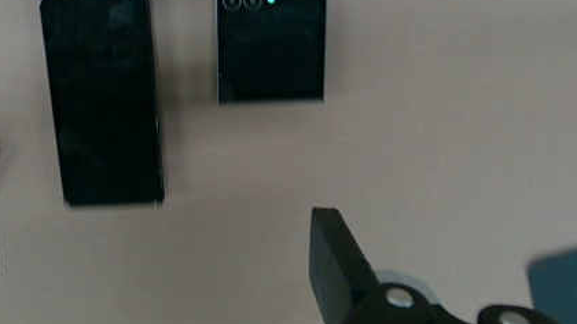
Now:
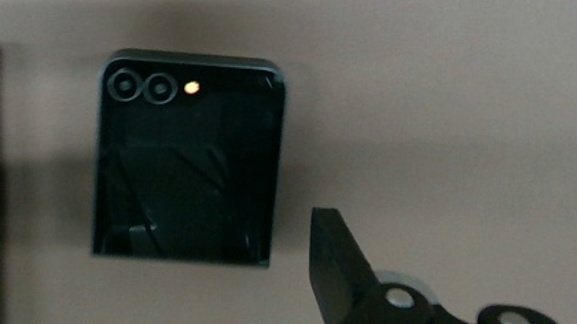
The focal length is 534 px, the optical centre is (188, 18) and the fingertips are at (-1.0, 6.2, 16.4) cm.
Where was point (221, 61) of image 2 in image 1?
out of view
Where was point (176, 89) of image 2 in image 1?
[262, 0]
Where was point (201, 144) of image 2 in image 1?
[280, 31]
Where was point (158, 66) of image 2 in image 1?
out of view
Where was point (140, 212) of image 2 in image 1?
[248, 73]
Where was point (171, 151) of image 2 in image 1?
[263, 37]
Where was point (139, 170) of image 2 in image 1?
[245, 51]
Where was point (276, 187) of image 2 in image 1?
[325, 53]
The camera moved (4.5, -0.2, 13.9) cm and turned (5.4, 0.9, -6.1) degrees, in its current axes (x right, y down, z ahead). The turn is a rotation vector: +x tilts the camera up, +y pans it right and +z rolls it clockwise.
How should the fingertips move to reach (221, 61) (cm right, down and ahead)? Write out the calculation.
In image 1: out of view, so can't triangulate
Depth by eye ≈ 20.4 cm
Right of the camera = (x - centre x) × depth / focal length = (221 - 188) × 20.4 / 534 = 1.3 cm
Down from the camera = (y - centre y) × depth / focal length = (61 - 18) × 20.4 / 534 = 1.6 cm
Offset = (right, down, depth) - fingertips = (1.3, 1.6, 20.4) - (-1.0, 6.2, 16.4) = (2.3, -4.6, 4.0) cm
Is that point where the fingertips would close? no
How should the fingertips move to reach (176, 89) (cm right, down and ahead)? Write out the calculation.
In image 1: (262, 0)
Lens distortion: small
With the camera's turn undone = (262, 0) rotated by (-5.4, -0.9, 6.1) degrees = (252, 58)
Shift in x = 252 - 176 = 76 px
Pixels from centre = 252 - 188 = 64 px
Depth = (focal length × move right - pixels from centre × move ahead) / shift = (534 × 4.5 - 64 × 13.9) / 76 = (2403 - 889.6) / 76 = 1513.4 / 76 = 19.9 cm
Right of the camera = (x - centre x) × depth / focal length = (176 - 188) × 19.9 / 534 = -0.4 cm
Down from the camera = (y - centre y) × depth / focal length = (89 - 18) × 19.9 / 534 = 2.6 cm
Offset = (right, down, depth) - fingertips = (-0.4, 2.6, 19.9) - (-1.0, 6.2, 16.4) = (0.6, -3.6, 3.5) cm
Is that point where the fingertips would close? no
